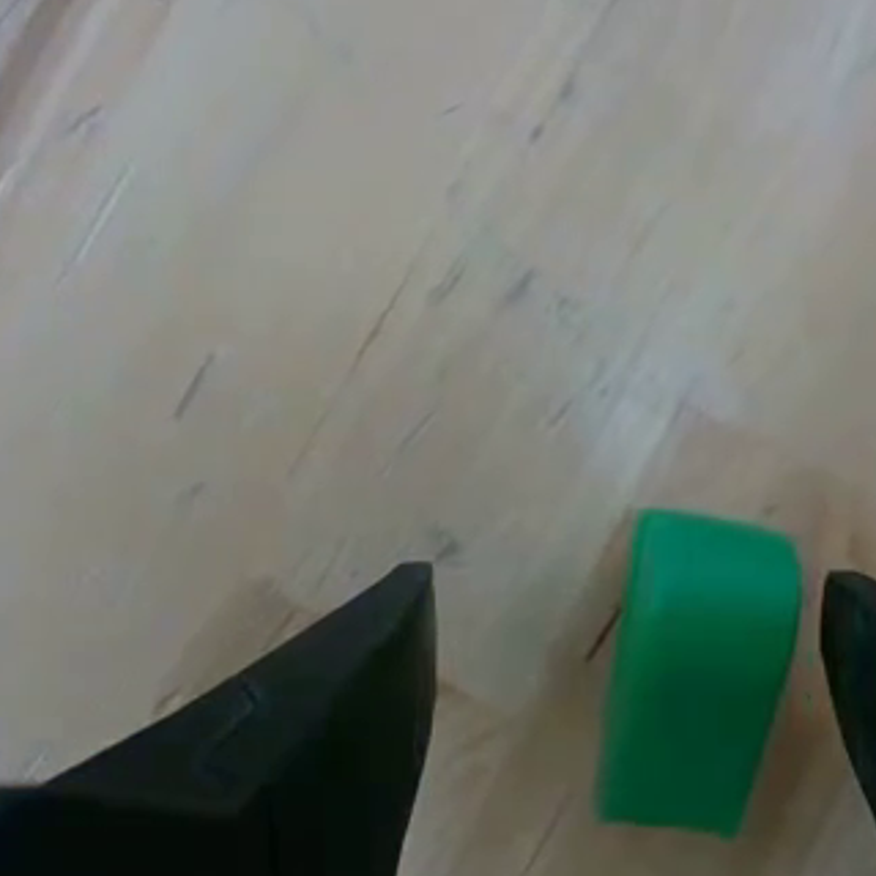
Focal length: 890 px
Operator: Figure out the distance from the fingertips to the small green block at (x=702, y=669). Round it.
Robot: About 0.01 m straight-line.
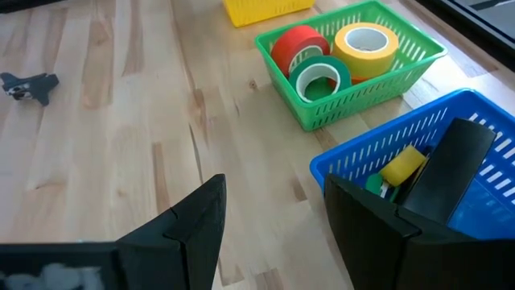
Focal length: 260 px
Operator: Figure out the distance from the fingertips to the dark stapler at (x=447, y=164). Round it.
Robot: About 0.14 m straight-line.
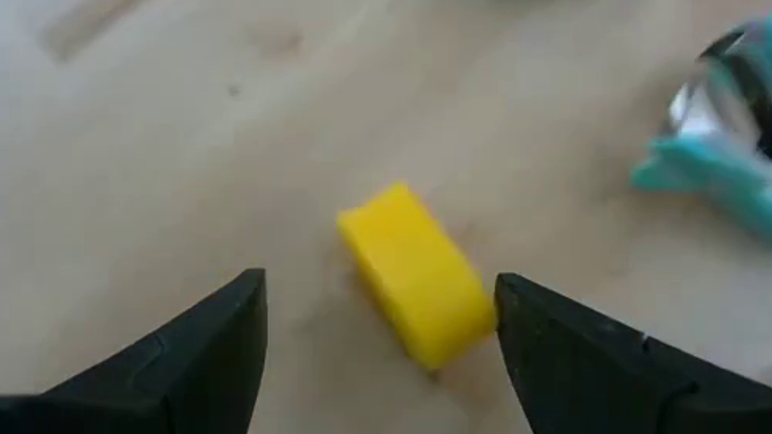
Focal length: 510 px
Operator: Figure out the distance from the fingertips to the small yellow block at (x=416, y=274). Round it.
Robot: About 0.02 m straight-line.
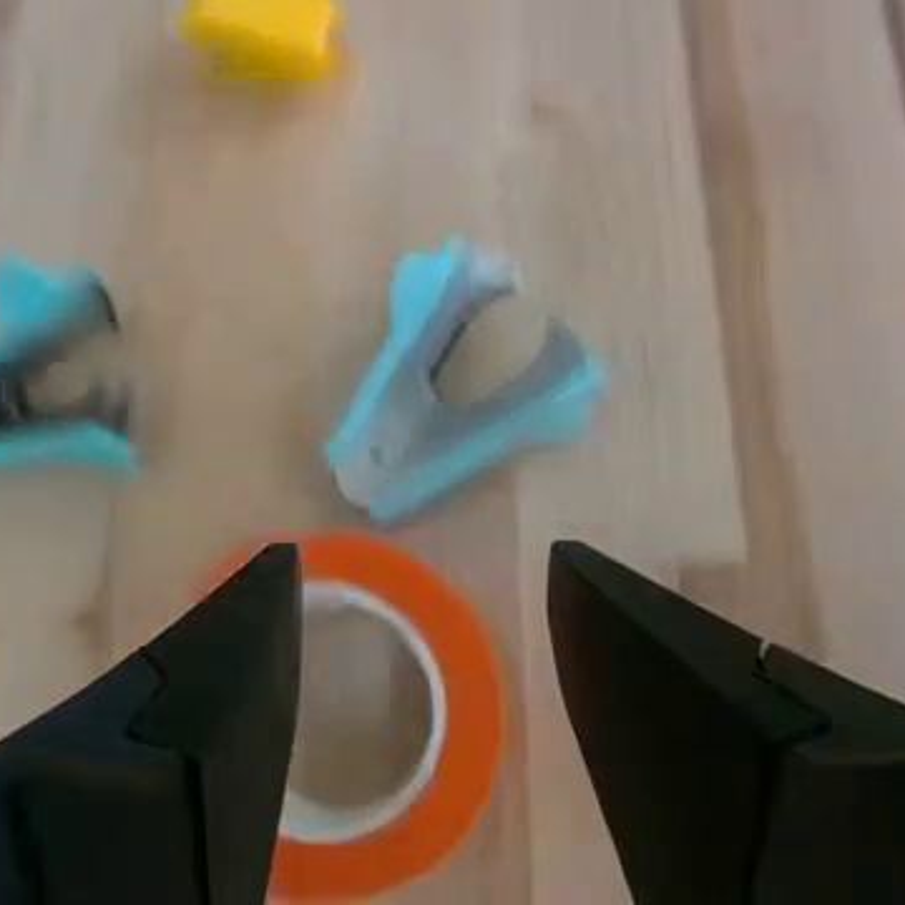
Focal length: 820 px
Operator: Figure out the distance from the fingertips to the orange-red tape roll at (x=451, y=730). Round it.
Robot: About 0.05 m straight-line.
